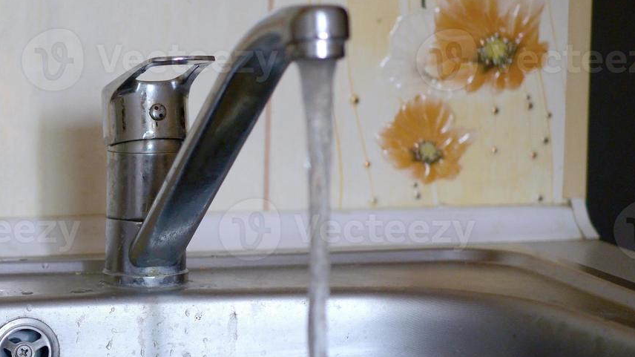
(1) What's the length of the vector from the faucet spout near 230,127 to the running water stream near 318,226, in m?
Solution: 0.132 metres
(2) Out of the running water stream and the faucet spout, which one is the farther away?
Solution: the faucet spout
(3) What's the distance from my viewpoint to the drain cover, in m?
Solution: 0.965 metres
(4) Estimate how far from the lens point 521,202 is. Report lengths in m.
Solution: 1.200 metres
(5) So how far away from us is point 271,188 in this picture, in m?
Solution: 1.163 metres
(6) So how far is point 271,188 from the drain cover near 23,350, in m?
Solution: 0.286 metres
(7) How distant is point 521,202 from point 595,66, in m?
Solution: 0.119 metres
